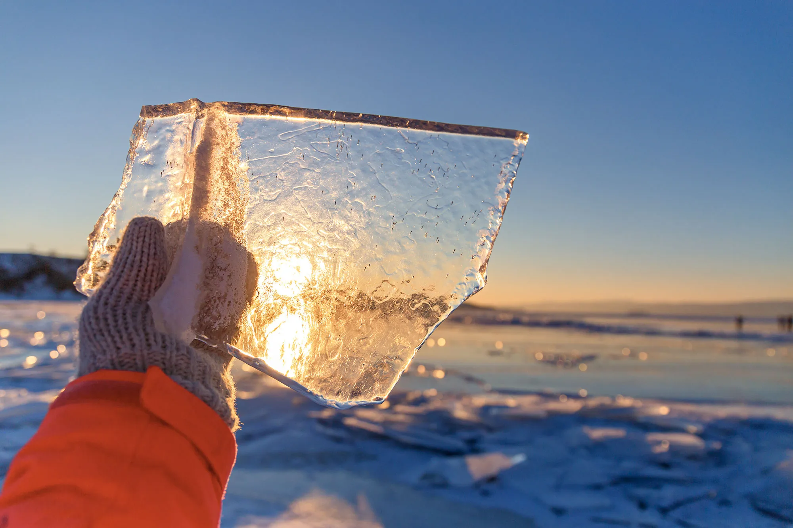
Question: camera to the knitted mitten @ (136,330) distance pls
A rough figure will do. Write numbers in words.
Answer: Thirty-six centimetres

